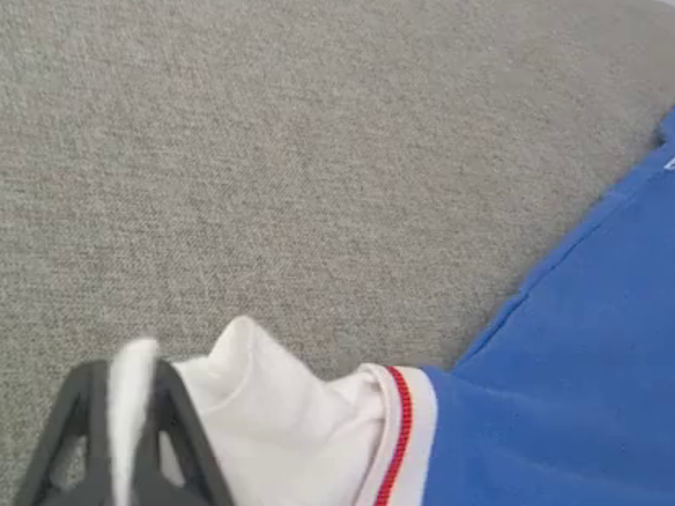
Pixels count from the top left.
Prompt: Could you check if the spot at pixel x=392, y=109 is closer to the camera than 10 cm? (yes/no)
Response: no

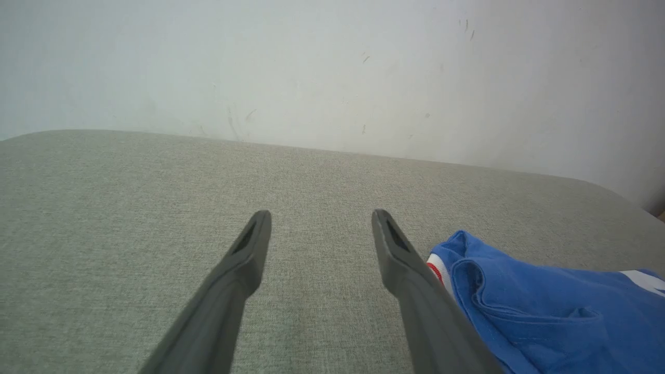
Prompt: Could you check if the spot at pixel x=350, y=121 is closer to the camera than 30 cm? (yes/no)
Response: no

